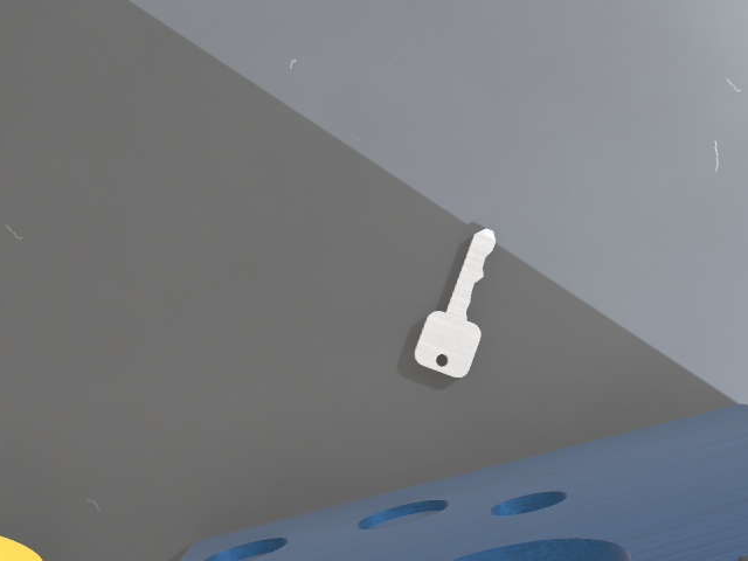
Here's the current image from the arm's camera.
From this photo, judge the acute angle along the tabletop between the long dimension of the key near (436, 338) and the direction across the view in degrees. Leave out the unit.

69

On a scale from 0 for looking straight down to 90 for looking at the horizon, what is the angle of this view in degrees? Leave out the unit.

5

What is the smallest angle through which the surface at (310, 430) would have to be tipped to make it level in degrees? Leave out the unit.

0

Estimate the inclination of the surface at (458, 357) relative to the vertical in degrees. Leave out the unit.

90

